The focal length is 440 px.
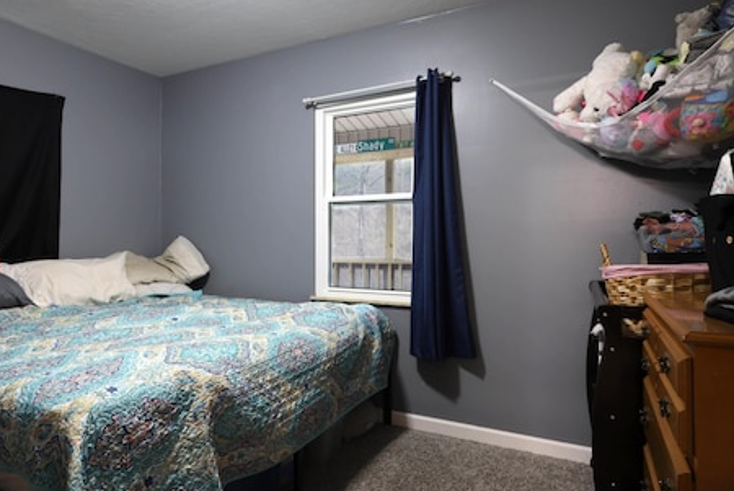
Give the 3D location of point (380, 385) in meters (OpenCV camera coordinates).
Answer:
(0.06, 0.78, 2.47)

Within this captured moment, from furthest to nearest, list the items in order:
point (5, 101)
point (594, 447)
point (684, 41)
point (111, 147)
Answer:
1. point (111, 147)
2. point (5, 101)
3. point (684, 41)
4. point (594, 447)

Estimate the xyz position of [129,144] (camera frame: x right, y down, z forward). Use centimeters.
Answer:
(-188, -80, 324)

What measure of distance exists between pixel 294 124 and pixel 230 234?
96 cm

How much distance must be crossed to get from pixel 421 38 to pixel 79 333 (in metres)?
2.44

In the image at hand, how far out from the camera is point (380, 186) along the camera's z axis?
119 inches

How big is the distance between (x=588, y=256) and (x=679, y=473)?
1.62 meters

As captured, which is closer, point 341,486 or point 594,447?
point 594,447

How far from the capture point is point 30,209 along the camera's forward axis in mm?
2587

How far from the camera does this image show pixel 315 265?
2.97 meters

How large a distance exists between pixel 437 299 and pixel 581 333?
2.39ft

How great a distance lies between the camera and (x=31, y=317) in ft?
6.66

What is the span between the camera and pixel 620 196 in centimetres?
230

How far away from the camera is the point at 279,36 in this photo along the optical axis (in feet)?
9.33

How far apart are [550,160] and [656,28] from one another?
2.43 feet

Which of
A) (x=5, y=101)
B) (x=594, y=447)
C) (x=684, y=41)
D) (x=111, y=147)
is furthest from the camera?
(x=111, y=147)

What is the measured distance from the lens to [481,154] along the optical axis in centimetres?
257

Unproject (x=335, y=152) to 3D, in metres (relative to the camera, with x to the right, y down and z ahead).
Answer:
(-0.24, -0.66, 3.07)

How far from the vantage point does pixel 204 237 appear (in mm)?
3346

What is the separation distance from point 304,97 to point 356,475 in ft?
7.66

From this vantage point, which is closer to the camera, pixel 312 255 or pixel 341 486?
pixel 341 486

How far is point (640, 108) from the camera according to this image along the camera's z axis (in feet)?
5.81

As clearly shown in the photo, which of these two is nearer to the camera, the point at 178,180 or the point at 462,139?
the point at 462,139
